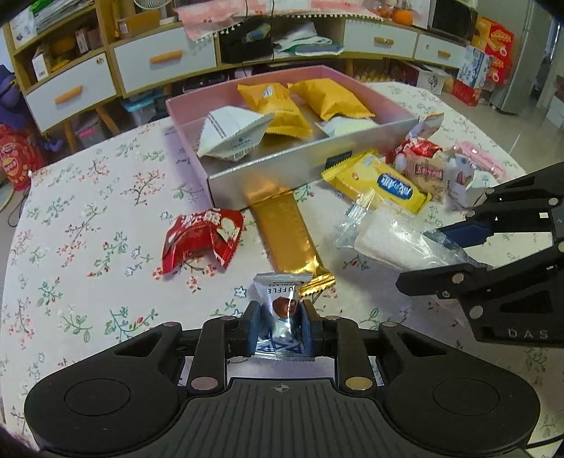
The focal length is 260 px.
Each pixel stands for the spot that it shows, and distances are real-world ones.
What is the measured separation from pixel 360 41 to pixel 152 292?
1257 mm

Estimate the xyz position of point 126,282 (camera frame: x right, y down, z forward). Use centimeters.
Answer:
(-12.9, 3.2, 18.9)

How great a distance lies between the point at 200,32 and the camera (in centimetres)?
66.2

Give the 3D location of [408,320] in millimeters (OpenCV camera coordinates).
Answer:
(91, 56, 170)

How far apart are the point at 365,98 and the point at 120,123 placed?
100.5 cm

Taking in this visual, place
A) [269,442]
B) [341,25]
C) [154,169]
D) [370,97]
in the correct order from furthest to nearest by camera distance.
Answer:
1. [341,25]
2. [370,97]
3. [154,169]
4. [269,442]

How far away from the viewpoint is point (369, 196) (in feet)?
0.588

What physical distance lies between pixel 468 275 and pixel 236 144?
217 mm

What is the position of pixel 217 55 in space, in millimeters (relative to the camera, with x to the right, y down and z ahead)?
(-242, -694, 768)

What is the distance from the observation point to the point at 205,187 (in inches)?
8.08

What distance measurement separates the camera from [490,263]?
0.196 meters

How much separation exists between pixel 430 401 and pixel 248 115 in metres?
0.254

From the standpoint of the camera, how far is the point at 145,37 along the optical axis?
592 millimetres

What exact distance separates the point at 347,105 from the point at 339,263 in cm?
20.6

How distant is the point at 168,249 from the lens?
0.184 m

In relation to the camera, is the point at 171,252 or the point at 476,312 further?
the point at 171,252

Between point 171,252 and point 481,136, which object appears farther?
point 481,136

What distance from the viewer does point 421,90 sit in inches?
17.07

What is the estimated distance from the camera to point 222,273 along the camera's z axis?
196 millimetres

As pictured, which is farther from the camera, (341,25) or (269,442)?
(341,25)

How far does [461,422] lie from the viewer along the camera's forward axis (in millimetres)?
38

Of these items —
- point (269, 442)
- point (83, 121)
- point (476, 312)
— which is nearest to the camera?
point (269, 442)

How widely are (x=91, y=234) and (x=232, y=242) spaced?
15.8cm
